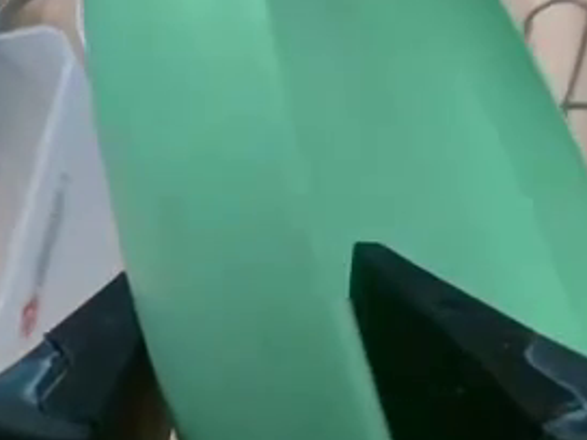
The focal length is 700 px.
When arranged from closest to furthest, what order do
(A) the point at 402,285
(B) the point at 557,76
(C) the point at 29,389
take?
(C) the point at 29,389 → (A) the point at 402,285 → (B) the point at 557,76

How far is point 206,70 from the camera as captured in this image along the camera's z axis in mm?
70

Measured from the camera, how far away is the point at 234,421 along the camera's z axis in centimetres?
7.2

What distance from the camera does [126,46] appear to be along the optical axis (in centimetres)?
7.5

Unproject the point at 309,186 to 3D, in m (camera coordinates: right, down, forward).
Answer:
(0.001, -0.003, 0.069)

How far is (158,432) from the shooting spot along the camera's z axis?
0.093 meters

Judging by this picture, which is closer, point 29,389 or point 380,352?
point 29,389

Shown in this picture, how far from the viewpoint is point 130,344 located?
0.075m

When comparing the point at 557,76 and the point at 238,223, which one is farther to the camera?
the point at 557,76

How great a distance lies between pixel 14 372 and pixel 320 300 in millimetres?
30

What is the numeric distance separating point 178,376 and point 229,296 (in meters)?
0.011

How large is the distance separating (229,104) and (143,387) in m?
0.033

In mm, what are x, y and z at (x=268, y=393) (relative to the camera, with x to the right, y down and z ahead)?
(-3, 17, 70)

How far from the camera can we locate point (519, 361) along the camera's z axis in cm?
7.4

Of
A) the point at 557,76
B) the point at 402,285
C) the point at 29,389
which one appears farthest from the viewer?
the point at 557,76

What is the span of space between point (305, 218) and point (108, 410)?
0.025m

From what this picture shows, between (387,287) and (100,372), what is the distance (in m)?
0.040

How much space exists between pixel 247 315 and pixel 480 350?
0.95 inches

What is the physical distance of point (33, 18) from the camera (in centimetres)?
51.1

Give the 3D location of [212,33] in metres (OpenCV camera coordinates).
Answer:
(-0.008, -0.019, 0.070)

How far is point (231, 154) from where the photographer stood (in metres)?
0.069

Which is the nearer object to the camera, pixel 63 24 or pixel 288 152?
pixel 288 152

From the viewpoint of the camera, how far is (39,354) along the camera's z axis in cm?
6.9
